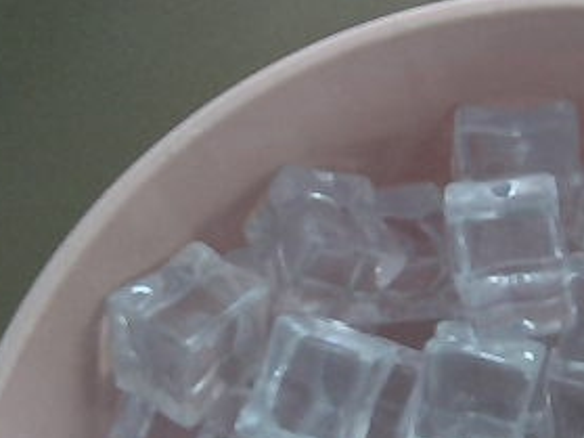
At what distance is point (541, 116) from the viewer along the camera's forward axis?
0.592 feet

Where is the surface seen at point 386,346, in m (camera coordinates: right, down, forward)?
(0.018, 0.025, 0.188)

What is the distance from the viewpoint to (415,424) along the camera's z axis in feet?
0.61

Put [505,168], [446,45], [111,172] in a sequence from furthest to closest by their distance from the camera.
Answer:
[111,172] > [505,168] > [446,45]

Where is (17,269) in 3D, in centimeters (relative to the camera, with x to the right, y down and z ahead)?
(-7.0, 1.3, 25.6)

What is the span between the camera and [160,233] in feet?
0.56

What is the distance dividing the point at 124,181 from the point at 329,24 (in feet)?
0.37

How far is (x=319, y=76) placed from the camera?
6.25 inches

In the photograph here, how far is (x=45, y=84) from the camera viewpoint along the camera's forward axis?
0.855 feet

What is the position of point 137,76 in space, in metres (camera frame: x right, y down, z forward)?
(-0.040, -0.037, 0.258)

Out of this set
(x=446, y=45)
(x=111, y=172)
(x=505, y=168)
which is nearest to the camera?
(x=446, y=45)

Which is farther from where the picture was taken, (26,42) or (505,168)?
(26,42)

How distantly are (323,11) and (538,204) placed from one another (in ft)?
0.32

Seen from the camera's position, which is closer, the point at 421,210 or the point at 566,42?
the point at 566,42

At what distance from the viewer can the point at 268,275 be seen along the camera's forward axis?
184mm

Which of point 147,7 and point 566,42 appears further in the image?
point 147,7

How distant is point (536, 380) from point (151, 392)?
7.4 centimetres

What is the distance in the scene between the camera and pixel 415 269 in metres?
0.19

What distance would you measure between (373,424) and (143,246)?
0.06 meters

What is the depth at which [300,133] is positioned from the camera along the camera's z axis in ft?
0.56

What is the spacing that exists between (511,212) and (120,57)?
0.406 feet

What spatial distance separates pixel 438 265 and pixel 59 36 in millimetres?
129

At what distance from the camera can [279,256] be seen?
7.27 inches
